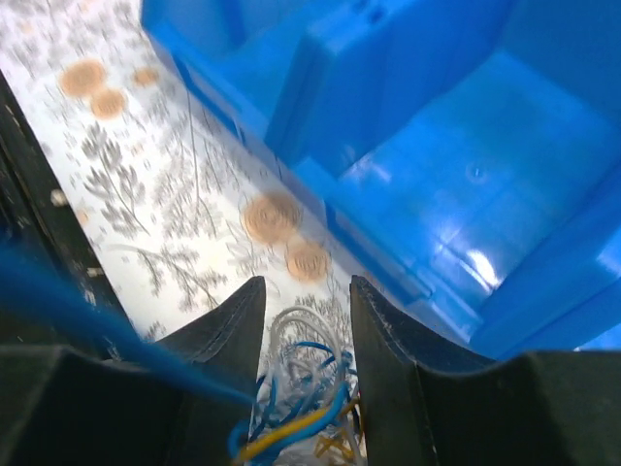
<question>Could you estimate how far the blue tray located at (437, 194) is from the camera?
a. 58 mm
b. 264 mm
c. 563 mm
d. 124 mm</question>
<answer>b.</answer>
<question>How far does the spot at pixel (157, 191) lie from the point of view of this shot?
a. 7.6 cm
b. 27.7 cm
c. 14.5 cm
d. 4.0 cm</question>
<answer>b.</answer>
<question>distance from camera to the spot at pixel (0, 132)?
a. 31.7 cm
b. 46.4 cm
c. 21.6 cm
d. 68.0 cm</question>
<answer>a.</answer>
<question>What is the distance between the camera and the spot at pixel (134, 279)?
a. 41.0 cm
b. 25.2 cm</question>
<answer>b.</answer>
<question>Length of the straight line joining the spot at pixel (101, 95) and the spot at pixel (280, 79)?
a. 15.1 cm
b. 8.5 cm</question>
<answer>a.</answer>
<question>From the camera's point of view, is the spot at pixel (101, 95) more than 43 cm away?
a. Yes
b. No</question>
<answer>b.</answer>
